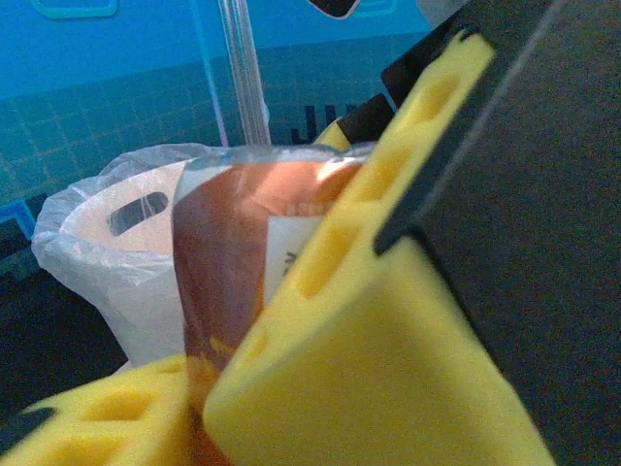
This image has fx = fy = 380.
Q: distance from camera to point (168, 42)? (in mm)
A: Approx. 591 millimeters
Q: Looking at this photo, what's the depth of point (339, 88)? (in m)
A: Approx. 0.671 meters
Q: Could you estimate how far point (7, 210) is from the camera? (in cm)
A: Approx. 43.4 centimeters
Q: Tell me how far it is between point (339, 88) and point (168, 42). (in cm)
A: Approx. 29.0 centimeters
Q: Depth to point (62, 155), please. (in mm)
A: Approx. 479 millimeters
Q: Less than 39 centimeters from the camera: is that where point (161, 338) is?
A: Yep
